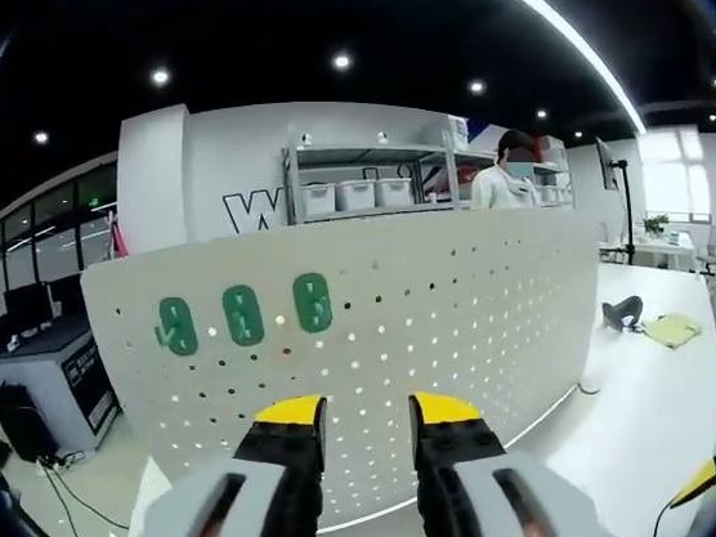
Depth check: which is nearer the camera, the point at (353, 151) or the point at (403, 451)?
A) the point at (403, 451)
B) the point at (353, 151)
A
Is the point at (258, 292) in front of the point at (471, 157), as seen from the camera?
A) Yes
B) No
A
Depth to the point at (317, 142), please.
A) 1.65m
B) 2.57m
B
